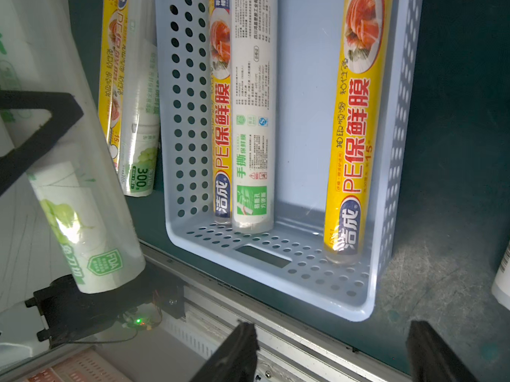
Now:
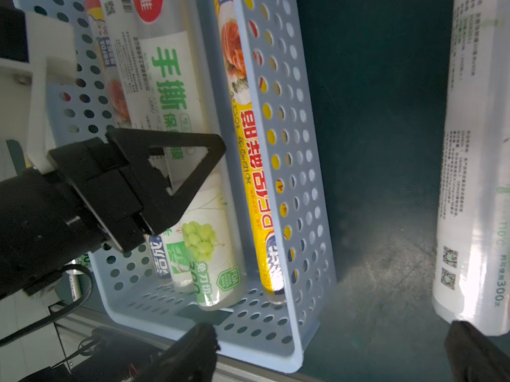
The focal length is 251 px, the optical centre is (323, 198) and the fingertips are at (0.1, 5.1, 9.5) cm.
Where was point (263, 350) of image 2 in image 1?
[331, 297]
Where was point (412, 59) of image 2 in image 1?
out of view
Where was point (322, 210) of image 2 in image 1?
[398, 189]
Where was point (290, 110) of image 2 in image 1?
[402, 88]
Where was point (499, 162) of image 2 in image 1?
out of view
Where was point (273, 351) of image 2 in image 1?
[341, 300]
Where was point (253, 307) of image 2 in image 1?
[311, 261]
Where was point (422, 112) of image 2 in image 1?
out of view
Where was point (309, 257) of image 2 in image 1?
[384, 227]
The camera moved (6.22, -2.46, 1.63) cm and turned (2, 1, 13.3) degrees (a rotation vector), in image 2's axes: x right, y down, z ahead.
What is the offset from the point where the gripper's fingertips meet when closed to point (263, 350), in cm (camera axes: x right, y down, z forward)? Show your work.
Same point in image 1: (331, 297)
Lens distortion: small
Without the rotation = (331, 297) rotated by (-2, -1, -13.3) degrees = (351, 303)
Shift in x = 351 - 263 = 88 px
Pixels from centre = 351 - 323 = 28 px
Depth = (focal length × move right - pixels from centre × move ahead) / shift = (251 × 6.22 - 28 × 1.63) / 88 = (1561.22 - 45.64) / 88 = 1515.58 / 88 = 17.2 cm
Right of the camera ≈ -4.1 cm
Down from the camera ≈ 9.8 cm
From the fingertips = (right, down, depth) - fingertips = (-4.1, 9.8, 17.2) - (0.1, 5.1, 9.5) = (-4.2, 4.7, 7.7) cm
If I closed now, would that point be between the fingertips? no
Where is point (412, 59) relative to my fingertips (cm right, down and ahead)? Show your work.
Same point in image 1: out of view, so can't triangulate
Depth ≈ 17.9 cm
Right of the camera ≈ 6.3 cm
Down from the camera ≈ -9.2 cm
From the fingertips = (right, down, depth) - fingertips = (6.3, -9.2, 17.9) - (0.1, 5.1, 9.5) = (6.2, -14.3, 8.4) cm
If I closed now, would that point be between the fingertips? no
